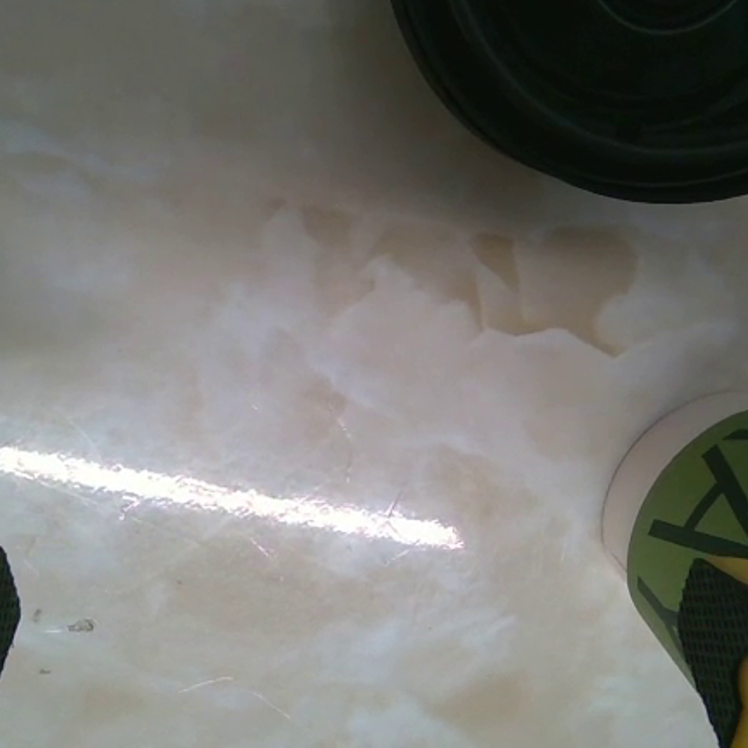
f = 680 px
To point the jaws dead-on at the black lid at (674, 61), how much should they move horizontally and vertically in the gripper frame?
right 0.056 metres and up 0.064 metres

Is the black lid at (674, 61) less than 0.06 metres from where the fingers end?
no

